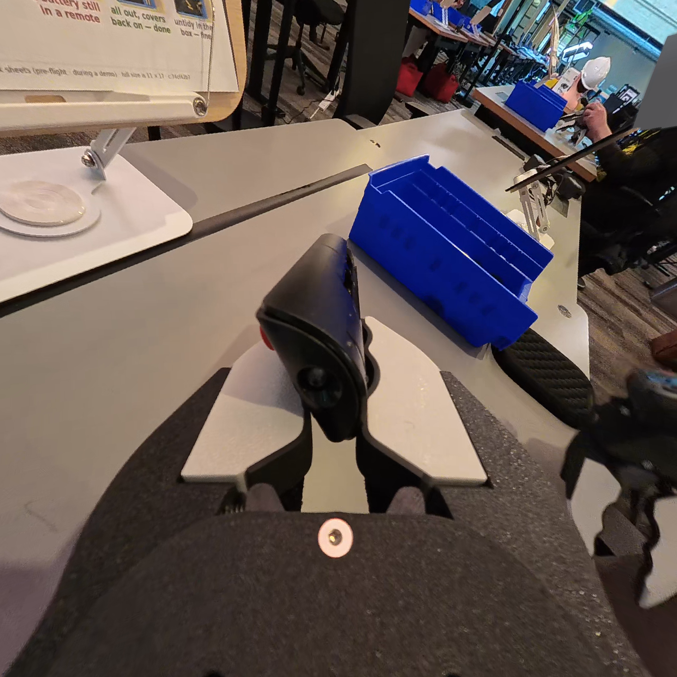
depth from camera for the spot at pixel (202, 423) 7.4 cm.
In this picture, how far from the camera is the spot at pixel (59, 290)? 25.1 cm.
In this picture, how far from the camera is the spot at pixel (244, 95)? 211.7 cm.
How much extra depth does the spot at pixel (475, 268) have over the spot at pixel (191, 314)? 6.9 cm.
Camera distance of the spot at pixel (420, 14)? 293.2 cm.
